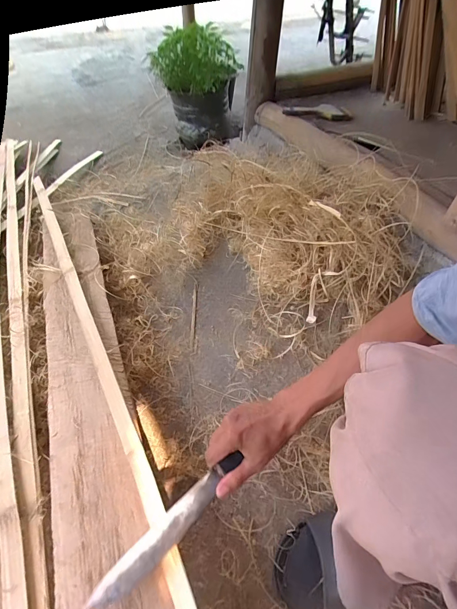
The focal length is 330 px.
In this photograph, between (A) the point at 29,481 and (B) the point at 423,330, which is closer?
(B) the point at 423,330

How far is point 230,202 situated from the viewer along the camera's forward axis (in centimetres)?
90.7

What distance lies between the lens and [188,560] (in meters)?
0.47

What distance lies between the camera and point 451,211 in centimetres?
66.0

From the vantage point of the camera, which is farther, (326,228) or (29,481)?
(326,228)

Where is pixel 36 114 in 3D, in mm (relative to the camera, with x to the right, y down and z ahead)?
(-930, -921, 1607)

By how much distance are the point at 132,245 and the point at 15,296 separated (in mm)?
278

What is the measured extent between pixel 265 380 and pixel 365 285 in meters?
0.29

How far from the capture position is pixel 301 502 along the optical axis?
0.52 m

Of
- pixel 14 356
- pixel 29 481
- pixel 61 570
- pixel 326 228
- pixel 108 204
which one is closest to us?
pixel 61 570

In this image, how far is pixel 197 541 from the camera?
1.600ft

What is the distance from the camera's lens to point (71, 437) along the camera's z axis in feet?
1.61

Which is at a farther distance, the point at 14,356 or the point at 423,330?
the point at 14,356

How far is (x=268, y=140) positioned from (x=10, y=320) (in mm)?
921

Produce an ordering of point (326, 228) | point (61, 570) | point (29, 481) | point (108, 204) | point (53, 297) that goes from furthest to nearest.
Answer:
point (108, 204)
point (326, 228)
point (53, 297)
point (29, 481)
point (61, 570)

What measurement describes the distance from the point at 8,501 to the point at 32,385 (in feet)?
0.59

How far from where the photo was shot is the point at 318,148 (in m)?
0.89

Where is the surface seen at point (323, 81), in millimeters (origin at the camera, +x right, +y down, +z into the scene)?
(327, -765, 1139)

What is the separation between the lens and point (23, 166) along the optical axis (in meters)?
1.16

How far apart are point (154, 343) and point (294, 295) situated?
0.32m

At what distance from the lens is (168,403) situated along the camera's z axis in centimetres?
62.0

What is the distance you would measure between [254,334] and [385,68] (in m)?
1.11

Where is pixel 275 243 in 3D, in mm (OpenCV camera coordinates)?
(117, -151, 817)
